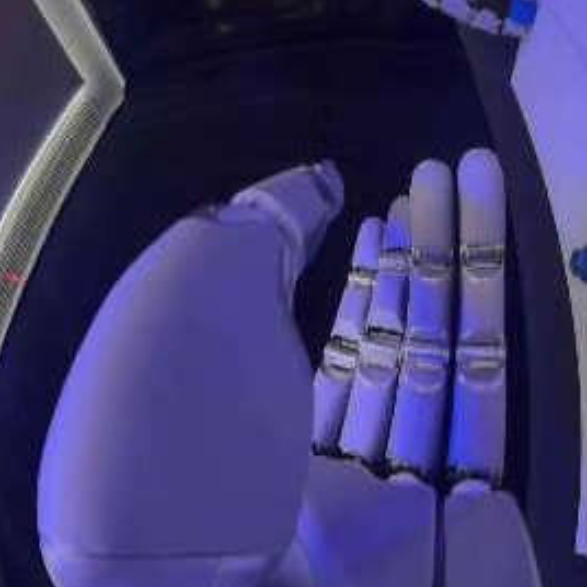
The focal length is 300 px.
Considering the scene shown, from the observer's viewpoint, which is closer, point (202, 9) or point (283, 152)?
point (283, 152)

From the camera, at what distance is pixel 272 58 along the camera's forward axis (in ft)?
3.363

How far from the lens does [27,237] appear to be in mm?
911

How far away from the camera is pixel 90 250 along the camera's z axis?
86.7 cm

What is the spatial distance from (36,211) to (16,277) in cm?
24.0

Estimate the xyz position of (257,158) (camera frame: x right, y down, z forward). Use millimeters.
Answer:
(-103, -314, 822)

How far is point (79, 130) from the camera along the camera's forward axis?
108.9 cm

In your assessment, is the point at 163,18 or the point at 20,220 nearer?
the point at 20,220

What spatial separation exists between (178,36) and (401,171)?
126.8 centimetres

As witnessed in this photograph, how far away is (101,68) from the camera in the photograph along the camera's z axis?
3.716 ft

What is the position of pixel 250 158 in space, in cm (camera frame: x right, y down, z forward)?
(-12.4, -31.7, 82.8)

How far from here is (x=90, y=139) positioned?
1.147 meters

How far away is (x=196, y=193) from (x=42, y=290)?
2.268ft

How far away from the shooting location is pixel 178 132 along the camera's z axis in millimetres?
989

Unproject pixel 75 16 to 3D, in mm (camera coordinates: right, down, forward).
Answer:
(-1021, -1050, 917)

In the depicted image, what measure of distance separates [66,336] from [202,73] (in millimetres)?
1016

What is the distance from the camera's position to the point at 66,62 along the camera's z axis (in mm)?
973

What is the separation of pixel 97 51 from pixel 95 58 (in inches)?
1.24

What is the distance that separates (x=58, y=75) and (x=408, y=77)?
1481 millimetres

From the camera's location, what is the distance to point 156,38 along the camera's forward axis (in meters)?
1.220

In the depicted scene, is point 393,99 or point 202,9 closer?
point 393,99
